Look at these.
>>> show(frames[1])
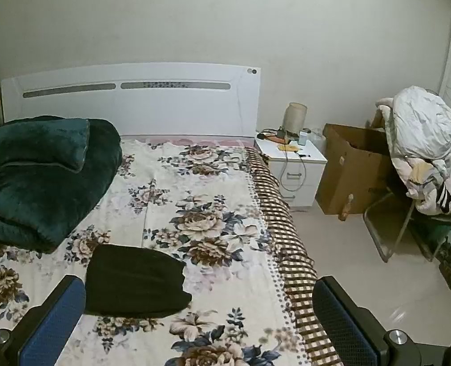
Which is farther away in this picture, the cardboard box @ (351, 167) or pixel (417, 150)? the cardboard box @ (351, 167)
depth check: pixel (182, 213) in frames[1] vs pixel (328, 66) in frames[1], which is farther pixel (328, 66) in frames[1]
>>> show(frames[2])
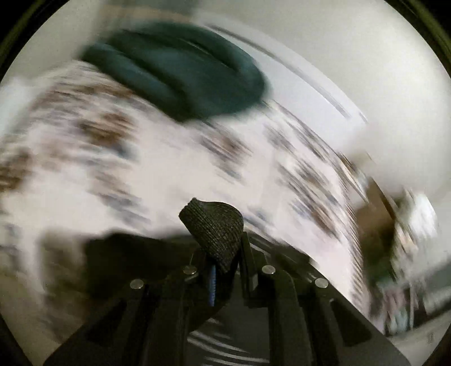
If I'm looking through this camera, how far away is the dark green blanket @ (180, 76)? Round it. approx. 0.4 m
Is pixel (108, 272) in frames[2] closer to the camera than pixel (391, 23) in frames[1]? yes
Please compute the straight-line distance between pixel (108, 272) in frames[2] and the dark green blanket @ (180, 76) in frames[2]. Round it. approx. 0.5 m
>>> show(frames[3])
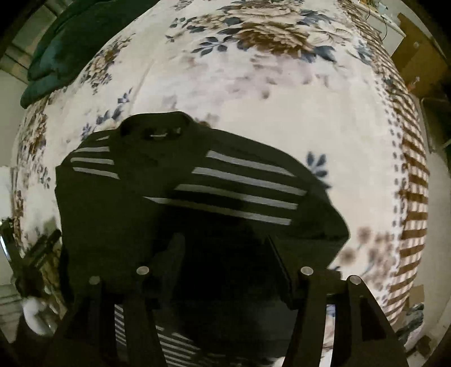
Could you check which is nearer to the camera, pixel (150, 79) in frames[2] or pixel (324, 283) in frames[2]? pixel (324, 283) in frames[2]
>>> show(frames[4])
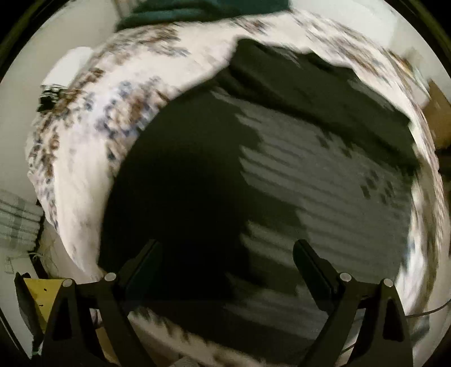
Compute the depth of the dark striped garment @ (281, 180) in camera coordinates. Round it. approx. 0.2 m
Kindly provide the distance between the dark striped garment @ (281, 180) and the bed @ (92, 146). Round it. approx. 0.3 m
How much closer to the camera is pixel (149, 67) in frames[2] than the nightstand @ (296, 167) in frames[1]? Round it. 1.6 m
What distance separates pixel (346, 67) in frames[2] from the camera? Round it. approx. 0.9 m
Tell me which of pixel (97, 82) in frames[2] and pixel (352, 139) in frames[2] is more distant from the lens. pixel (352, 139) in frames[2]
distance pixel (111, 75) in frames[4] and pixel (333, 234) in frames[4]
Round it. approx. 0.6 m
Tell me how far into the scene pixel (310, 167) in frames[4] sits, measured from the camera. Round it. approx. 0.2 m
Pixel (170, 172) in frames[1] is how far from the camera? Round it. approx. 1.4 m
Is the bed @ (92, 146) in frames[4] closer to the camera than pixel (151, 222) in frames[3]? no
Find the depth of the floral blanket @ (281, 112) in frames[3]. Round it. approx. 0.2 m
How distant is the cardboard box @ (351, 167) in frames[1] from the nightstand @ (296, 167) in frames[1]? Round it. approx. 0.5 m
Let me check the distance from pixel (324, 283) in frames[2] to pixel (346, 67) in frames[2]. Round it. approx. 1.6 m
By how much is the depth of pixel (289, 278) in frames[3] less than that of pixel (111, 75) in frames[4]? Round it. 0.3 m
